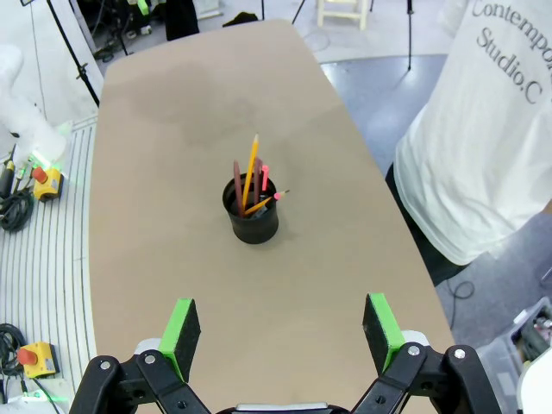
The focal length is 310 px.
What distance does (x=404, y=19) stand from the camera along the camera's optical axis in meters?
2.590

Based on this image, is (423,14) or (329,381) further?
(423,14)

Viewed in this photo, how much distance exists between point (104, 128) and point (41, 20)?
4.121 feet

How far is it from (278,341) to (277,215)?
0.679 ft

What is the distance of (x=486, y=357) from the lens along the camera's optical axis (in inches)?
44.56

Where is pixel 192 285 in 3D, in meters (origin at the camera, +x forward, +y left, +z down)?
(0.509, 0.142, 0.121)

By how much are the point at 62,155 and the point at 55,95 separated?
1.082m

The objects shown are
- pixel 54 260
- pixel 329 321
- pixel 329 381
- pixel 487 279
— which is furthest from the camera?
pixel 487 279

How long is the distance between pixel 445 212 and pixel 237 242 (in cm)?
40.8

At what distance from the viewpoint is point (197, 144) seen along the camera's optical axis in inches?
25.44

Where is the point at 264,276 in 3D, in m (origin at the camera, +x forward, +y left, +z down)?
(0.512, 0.020, 0.103)

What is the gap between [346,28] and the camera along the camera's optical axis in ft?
8.085

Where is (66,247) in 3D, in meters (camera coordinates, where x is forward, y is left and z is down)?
(0.694, 0.552, 0.088)

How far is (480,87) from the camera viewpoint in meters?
0.392

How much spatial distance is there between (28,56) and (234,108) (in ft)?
4.616

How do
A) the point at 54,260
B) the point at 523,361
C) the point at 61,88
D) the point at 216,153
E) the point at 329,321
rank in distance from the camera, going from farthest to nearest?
the point at 61,88 → the point at 523,361 → the point at 54,260 → the point at 216,153 → the point at 329,321

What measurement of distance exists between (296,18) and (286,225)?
2.720m

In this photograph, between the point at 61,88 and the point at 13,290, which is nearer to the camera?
the point at 13,290

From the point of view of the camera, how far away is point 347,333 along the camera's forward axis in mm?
463

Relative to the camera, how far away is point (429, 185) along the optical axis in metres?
0.578

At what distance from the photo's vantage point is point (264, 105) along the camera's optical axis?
691mm

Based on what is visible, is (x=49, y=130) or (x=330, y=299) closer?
(x=330, y=299)

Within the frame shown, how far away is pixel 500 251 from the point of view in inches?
57.55
